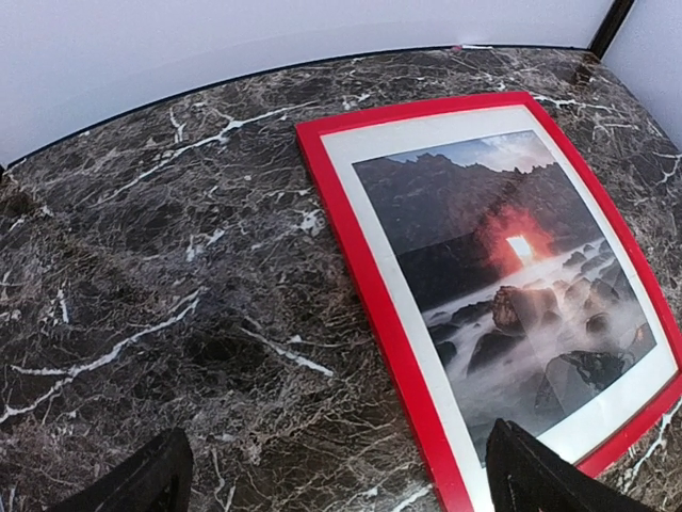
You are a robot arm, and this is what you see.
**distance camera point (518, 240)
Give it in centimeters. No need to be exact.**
Depth: 33 centimeters.

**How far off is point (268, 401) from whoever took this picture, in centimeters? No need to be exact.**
Point (268, 401) sits about 27 centimeters away.

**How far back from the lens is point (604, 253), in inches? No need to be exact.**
The camera is 13 inches from point (604, 253).

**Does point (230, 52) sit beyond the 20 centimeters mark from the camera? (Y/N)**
Y.

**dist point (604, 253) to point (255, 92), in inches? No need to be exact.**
Roughly 18 inches.

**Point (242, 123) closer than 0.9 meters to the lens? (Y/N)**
Y.

